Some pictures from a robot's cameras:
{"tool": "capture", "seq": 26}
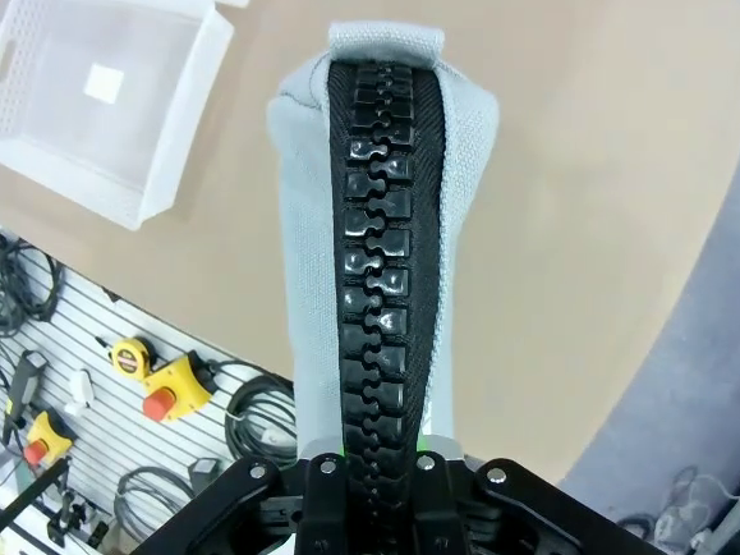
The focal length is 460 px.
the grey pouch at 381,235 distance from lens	0.090 metres
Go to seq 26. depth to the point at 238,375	0.648 metres
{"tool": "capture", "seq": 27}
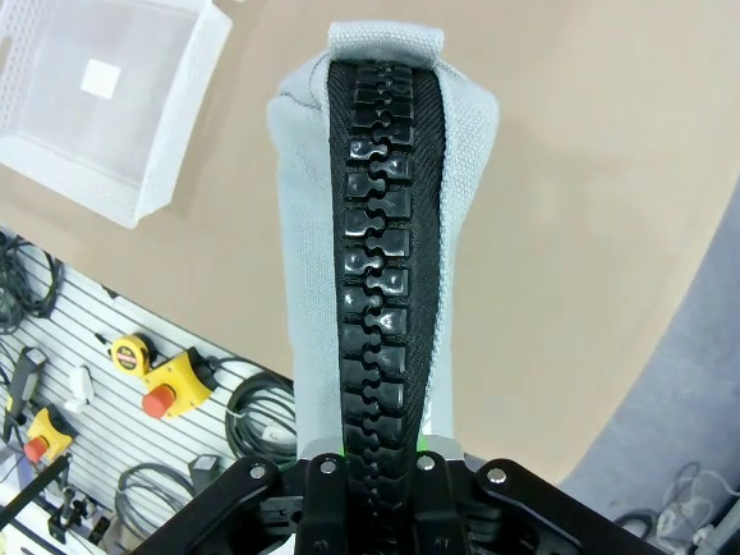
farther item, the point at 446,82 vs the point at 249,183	the point at 249,183
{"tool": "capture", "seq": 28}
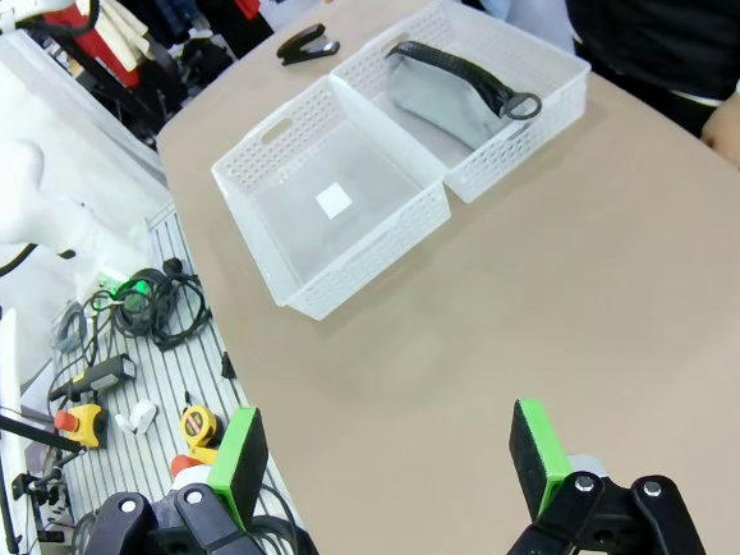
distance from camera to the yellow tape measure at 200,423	0.648 metres
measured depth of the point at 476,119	0.510 metres
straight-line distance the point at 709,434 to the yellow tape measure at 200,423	0.651 metres
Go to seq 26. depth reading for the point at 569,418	0.456 metres
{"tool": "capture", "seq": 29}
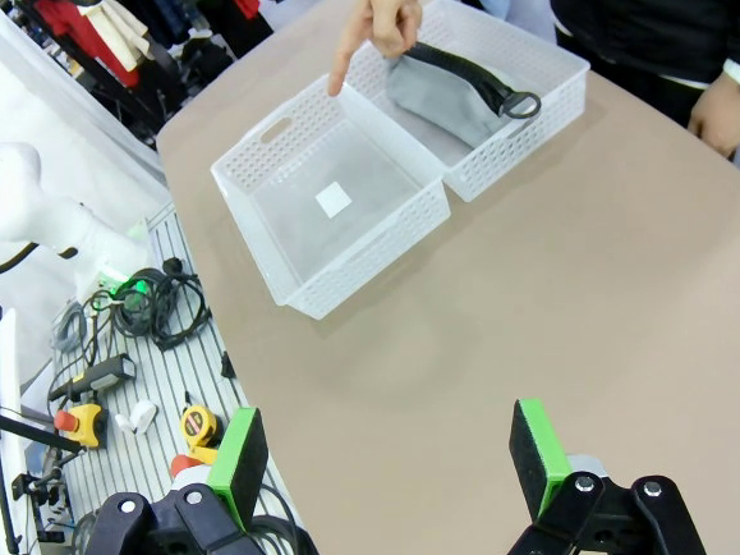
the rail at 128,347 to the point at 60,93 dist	1.384 metres
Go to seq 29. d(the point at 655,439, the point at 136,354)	0.872 metres
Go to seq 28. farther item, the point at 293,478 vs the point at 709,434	the point at 293,478
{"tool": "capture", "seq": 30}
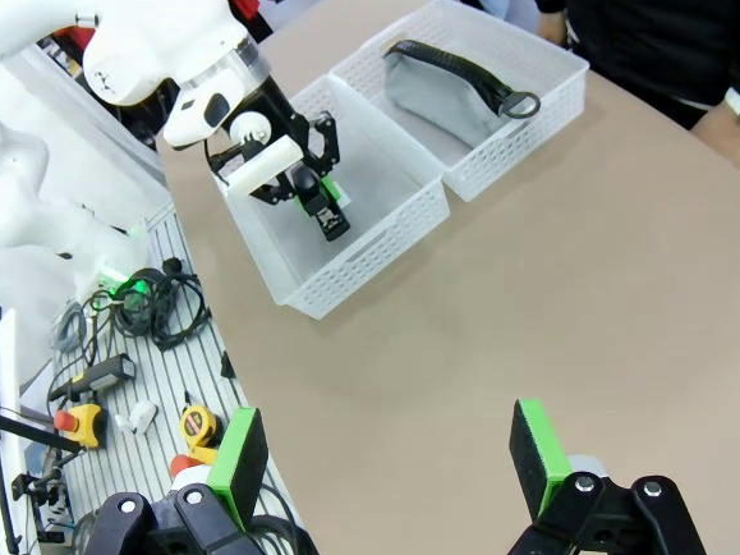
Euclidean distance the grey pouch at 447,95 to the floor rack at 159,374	0.678 metres
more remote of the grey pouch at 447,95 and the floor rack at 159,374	the floor rack
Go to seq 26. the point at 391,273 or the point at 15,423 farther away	the point at 15,423
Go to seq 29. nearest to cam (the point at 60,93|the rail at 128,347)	the rail at 128,347
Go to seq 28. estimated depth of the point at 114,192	1.858 metres
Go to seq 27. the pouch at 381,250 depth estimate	0.092 metres
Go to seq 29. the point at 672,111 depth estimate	0.525 metres
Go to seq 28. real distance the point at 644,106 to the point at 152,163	2.355 metres
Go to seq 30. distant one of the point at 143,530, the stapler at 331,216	the stapler at 331,216
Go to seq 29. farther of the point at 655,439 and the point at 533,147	the point at 533,147
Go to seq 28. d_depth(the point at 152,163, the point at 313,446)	1.793 metres
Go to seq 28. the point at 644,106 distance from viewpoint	0.469 metres
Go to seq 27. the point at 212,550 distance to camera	0.082 metres
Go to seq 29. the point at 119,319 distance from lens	0.849 metres
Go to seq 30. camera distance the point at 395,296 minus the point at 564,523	0.414 metres
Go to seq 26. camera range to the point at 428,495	0.091 metres
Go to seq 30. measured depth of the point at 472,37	0.599 metres
